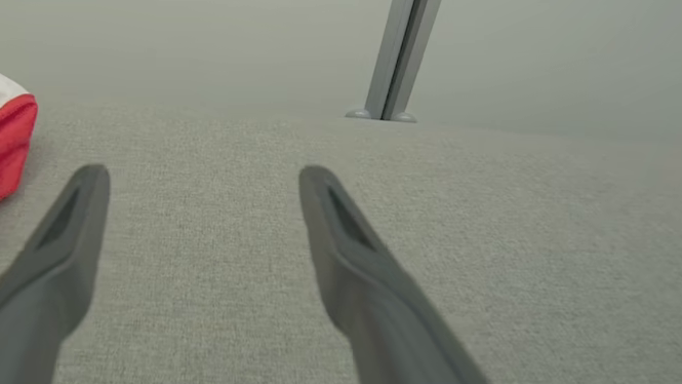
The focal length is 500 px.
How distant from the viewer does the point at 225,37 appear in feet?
2.287

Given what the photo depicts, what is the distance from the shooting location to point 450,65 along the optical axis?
2.595ft

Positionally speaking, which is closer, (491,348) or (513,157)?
(491,348)

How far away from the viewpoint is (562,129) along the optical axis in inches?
34.89

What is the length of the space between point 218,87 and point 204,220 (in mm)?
484

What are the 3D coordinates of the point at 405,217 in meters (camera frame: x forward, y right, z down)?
(0.347, 0.040, 0.016)

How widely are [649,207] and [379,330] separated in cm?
41.7

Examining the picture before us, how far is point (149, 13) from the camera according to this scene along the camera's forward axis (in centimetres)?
65.7

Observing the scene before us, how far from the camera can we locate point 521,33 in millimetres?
779

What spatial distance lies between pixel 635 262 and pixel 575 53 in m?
0.538

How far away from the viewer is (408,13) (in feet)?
2.422

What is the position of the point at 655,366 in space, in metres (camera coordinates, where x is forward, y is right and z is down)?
(0.290, 0.151, 0.084)

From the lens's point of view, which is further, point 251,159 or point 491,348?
point 251,159

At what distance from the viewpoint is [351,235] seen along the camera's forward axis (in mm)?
87

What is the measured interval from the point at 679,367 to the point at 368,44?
1.826 ft

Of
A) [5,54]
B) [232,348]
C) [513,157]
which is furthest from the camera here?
[5,54]

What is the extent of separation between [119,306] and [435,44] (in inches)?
25.42

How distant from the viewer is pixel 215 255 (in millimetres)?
278

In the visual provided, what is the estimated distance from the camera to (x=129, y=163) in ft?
1.094

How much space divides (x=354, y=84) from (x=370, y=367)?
0.727 meters

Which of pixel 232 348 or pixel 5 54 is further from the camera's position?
pixel 5 54

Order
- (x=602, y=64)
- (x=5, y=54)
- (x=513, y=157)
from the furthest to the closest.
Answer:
(x=602, y=64)
(x=5, y=54)
(x=513, y=157)

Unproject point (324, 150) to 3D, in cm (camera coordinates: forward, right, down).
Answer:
(40.2, -1.3, -3.3)
